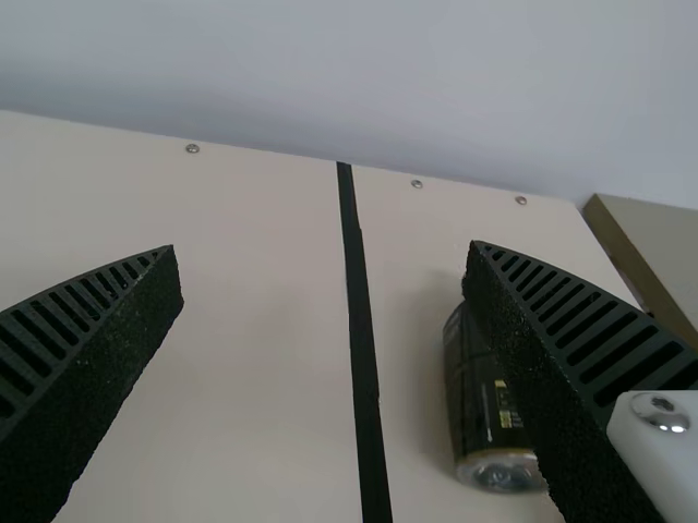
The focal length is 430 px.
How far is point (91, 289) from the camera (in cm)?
9.3
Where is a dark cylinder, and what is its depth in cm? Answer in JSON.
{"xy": [480, 403], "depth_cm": 25.8}
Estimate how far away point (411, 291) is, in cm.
39.0
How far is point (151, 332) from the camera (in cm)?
10.5
